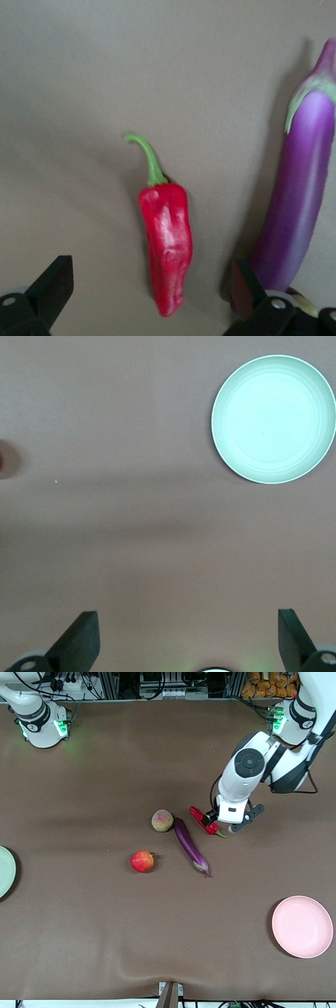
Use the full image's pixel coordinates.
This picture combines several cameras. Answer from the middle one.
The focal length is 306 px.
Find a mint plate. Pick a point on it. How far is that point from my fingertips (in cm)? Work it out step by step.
Where the fingertips would meet: at (188, 614), depth ≈ 16.4 cm
Mint plate: at (274, 419), depth ≈ 55.4 cm
Forward = object depth - fingertip depth = 55.4 - 16.4 = 39.0 cm
Right of the fingertips ≈ 13.1 cm
Down from the fingertips ≈ -21.3 cm
Total distance = √(forward² + right² + down²) = √(39.0² + 13.1² + (-21.3)²) = 46.3 cm
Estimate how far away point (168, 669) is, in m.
0.700
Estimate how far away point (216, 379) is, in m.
0.545
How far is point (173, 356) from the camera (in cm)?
53.8
